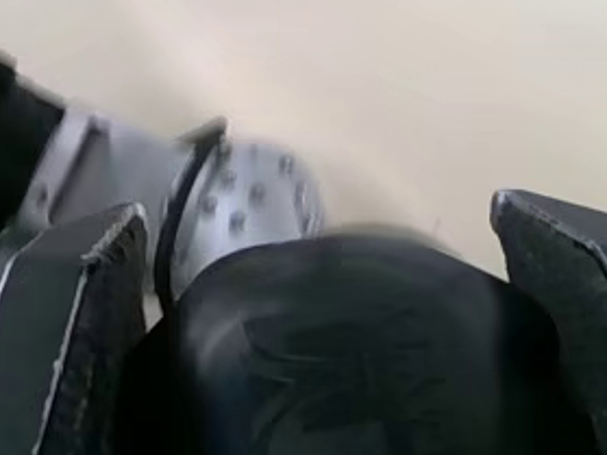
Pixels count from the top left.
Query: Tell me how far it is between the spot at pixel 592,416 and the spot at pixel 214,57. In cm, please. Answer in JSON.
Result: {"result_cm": 44.6}
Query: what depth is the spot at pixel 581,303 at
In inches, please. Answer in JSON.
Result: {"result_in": 3.1}
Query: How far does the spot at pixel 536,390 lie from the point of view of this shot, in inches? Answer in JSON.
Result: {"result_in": 3.1}
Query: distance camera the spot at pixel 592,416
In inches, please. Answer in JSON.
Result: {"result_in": 3.0}
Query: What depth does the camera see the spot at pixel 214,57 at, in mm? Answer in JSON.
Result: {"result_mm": 500}
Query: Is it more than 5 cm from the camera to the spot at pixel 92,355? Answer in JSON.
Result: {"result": true}
